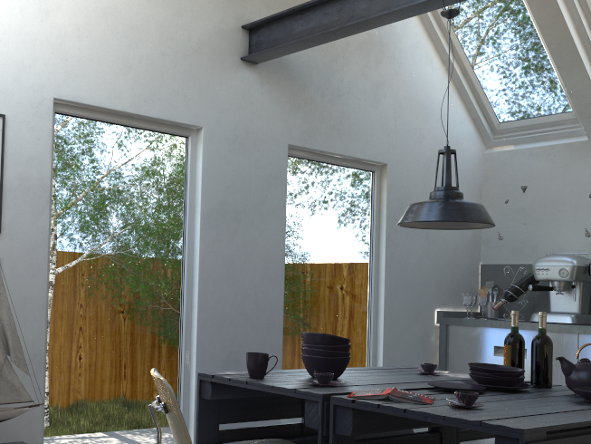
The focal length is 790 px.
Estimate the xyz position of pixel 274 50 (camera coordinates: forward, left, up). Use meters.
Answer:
(4.70, 0.12, 0.99)

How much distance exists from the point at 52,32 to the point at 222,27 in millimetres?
1159

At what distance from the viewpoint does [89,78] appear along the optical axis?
4.11 metres

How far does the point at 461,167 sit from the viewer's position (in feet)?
21.2

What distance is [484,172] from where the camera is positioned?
6656 mm

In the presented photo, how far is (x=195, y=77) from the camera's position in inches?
182

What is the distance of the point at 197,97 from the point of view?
15.2ft

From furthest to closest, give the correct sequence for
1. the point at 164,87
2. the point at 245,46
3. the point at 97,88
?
1. the point at 245,46
2. the point at 164,87
3. the point at 97,88

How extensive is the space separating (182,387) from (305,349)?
1184 mm

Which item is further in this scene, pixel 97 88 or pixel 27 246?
pixel 97 88

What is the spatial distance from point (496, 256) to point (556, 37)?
1.71 meters

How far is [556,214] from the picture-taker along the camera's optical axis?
622 centimetres

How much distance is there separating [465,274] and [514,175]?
0.84 metres

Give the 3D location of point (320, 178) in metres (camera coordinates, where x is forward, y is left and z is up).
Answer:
(5.45, -0.16, 0.29)

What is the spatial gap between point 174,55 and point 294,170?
118 centimetres

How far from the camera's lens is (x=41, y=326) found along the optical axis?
12.5 ft

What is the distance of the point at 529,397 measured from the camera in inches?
134

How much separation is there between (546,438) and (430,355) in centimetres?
351

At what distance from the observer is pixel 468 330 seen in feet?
19.7

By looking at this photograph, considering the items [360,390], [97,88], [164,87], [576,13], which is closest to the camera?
[360,390]

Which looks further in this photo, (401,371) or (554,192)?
(554,192)

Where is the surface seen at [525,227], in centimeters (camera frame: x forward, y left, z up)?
(637, -171, -6)

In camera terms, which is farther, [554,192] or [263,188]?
[554,192]
